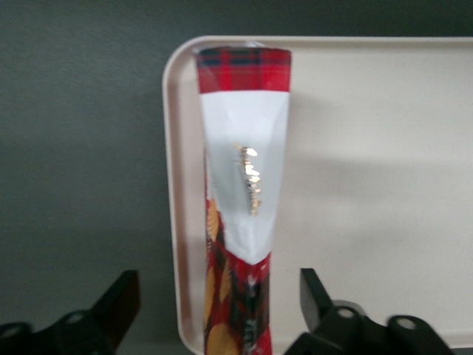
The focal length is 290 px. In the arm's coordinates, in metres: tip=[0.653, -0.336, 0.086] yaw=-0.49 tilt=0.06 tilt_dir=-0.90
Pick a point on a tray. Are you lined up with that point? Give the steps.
Tray: at (369, 148)
Going straight down, the gripper lands at: (217, 273)
Error right in the picture ~ 0.124 m
Error up in the picture ~ 0.064 m
Picture right, in the arm's axes = (cos(yaw), sin(yaw)) = (cos(-0.49), sin(-0.49)) = (0.882, -0.471)
Picture up, in the arm's axes = (-sin(yaw), cos(yaw)) = (0.471, 0.882)
Move = error right * picture right + error up * picture up = 0.124 * (0.882, -0.471) + 0.064 * (0.471, 0.882) = (0.140, -0.002) m
Goal = tip + move = (0.653, -0.336) + (0.140, -0.002) = (0.793, -0.338) m
Length of the move = sqrt(0.140**2 + (-0.002)**2) = 0.140 m
Lined up (within 0.02 m)? 0.140 >= 0.02, so no
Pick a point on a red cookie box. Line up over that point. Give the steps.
Red cookie box: at (244, 186)
Going straight down, the gripper lands at: (217, 273)
Error right in the picture ~ 0.013 m
Error up in the picture ~ 0.059 m
Picture right, in the arm's axes = (cos(yaw), sin(yaw)) = (cos(-0.49), sin(-0.49)) = (0.882, -0.471)
Picture up, in the arm's axes = (-sin(yaw), cos(yaw)) = (0.471, 0.882)
Move = error right * picture right + error up * picture up = 0.013 * (0.882, -0.471) + 0.059 * (0.471, 0.882) = (0.039, 0.046) m
Goal = tip + move = (0.653, -0.336) + (0.039, 0.046) = (0.692, -0.290) m
Length of the move = sqrt(0.039**2 + 0.046**2) = 0.060 m
Lined up before the move (within 0.02 m)? 0.060 >= 0.02, so no
